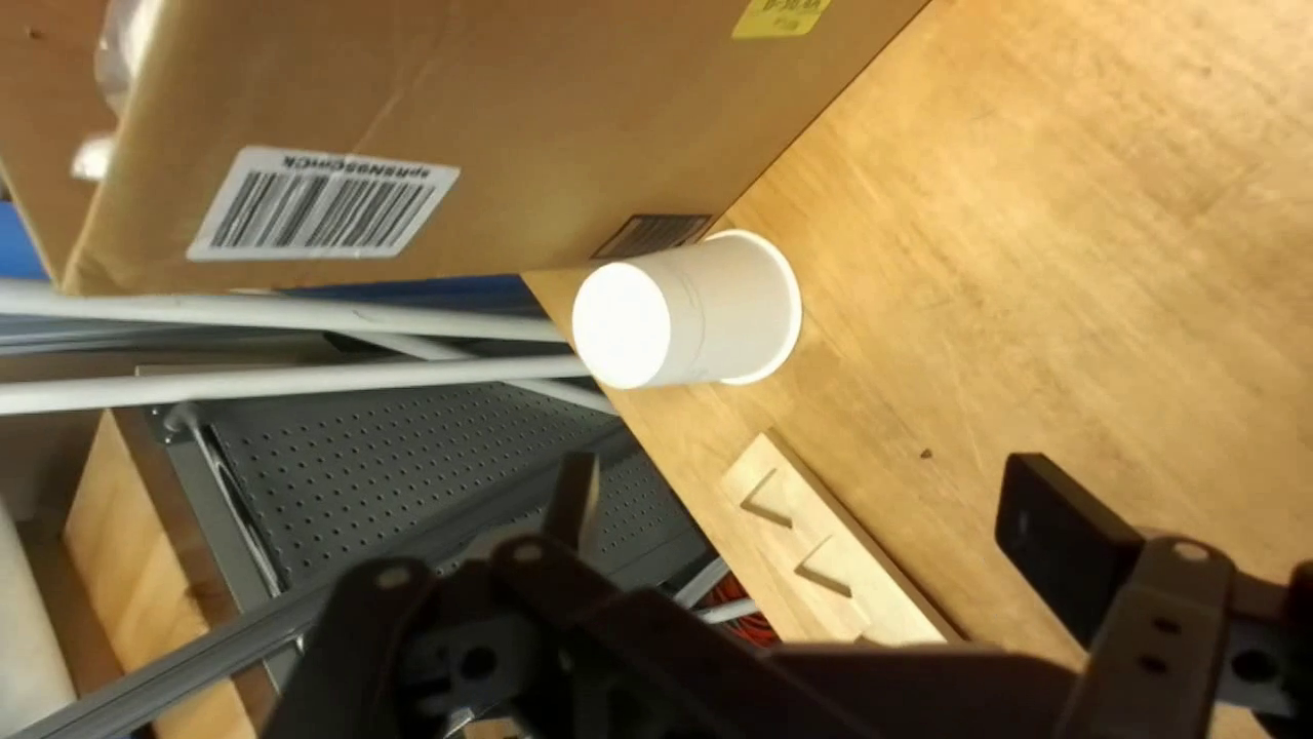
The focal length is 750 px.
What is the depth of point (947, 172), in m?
0.364
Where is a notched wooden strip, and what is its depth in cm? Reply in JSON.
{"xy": [836, 549], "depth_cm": 41.7}
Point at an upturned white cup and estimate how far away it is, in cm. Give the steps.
Position in the image: (698, 309)
Opposite edges: (666, 250), (703, 383)
Size in pixels = √((703 − 666)² + (383 − 250)²) = 138 px
Actual size ≈ 7.1 cm
Distance from the camera = focal length × actual size ÷ size in pixels = 750 × 7.1 ÷ 138 = 38.6 cm
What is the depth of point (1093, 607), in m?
0.129
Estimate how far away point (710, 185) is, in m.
0.391
